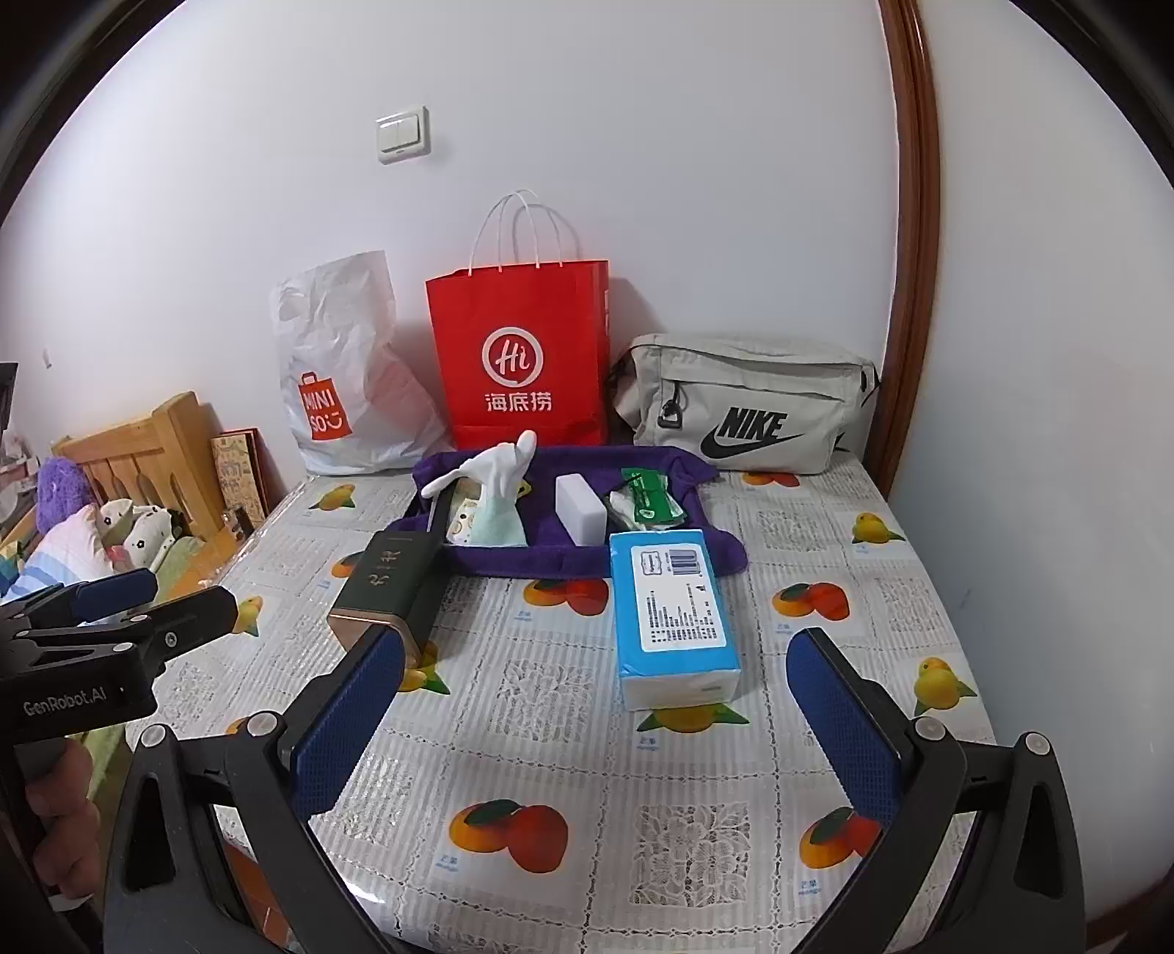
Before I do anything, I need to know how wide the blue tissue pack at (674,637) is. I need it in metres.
It measures about 0.087 metres.
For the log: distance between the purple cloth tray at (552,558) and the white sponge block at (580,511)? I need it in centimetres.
The distance is about 5.7 centimetres.
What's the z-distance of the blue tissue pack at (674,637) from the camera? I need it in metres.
The camera is 0.321 metres from the blue tissue pack at (674,637).
